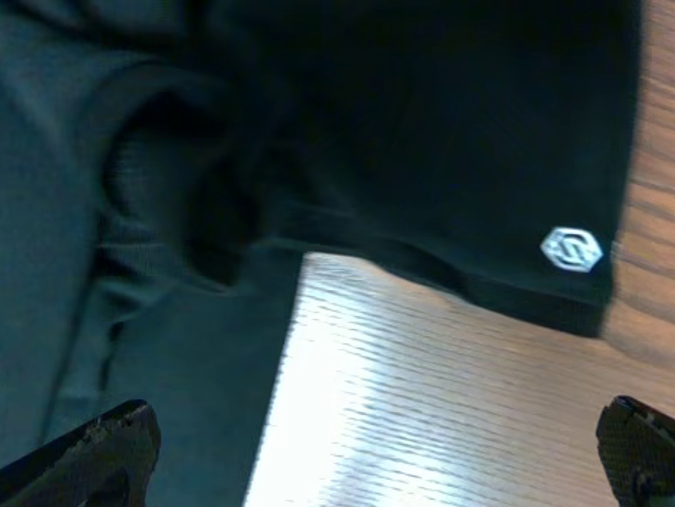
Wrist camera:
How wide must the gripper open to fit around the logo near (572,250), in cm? Approx. 2.1 cm
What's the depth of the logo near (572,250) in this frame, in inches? Approx. 7.1 in
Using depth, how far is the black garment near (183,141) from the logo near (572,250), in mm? Approx. 141 mm
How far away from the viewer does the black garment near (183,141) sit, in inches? Approx. 4.9 in
